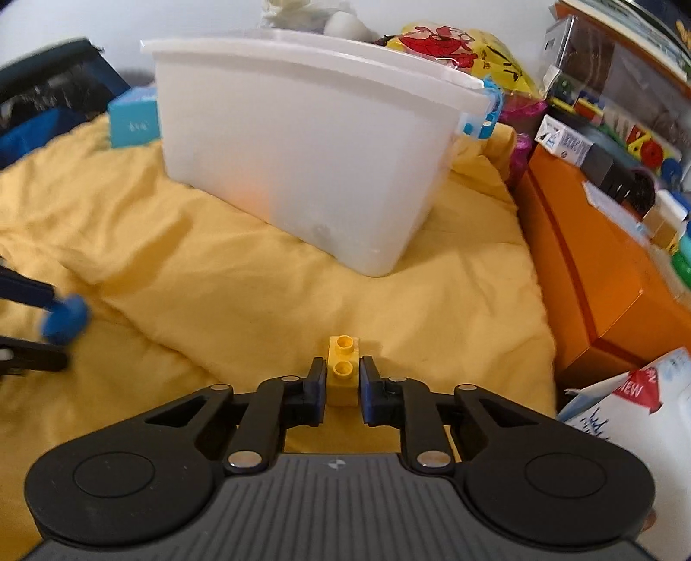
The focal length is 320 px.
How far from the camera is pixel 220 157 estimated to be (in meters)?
0.209

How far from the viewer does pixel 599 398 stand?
0.124 m

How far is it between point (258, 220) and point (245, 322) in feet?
0.299

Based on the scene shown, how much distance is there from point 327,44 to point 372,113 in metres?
0.195

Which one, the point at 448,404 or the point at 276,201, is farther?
the point at 276,201

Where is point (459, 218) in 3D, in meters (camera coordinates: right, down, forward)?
(0.108, -0.066, 0.277)

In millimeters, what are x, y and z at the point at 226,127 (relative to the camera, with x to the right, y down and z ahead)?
(-78, -110, 188)

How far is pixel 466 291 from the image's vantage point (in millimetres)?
210

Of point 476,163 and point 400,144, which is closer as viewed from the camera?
point 400,144

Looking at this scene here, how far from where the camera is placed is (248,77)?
15.3cm

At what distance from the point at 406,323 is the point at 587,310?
0.133m

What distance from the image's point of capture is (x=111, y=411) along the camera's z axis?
116 millimetres

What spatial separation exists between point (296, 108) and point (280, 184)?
0.056m

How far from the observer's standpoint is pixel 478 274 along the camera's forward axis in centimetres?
22.8

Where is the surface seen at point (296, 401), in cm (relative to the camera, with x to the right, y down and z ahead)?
(-1.3, 3.3, 9.0)

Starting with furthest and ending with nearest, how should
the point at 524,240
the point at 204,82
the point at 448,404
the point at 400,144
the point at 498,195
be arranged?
the point at 498,195, the point at 524,240, the point at 204,82, the point at 400,144, the point at 448,404

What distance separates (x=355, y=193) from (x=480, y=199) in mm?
191

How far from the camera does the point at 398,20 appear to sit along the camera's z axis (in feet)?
1.548

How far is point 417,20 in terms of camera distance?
462mm

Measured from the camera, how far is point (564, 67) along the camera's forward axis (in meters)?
0.292

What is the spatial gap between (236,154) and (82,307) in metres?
0.141

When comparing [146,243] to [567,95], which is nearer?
[146,243]

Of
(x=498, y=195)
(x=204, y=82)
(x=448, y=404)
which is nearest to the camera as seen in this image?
(x=448, y=404)
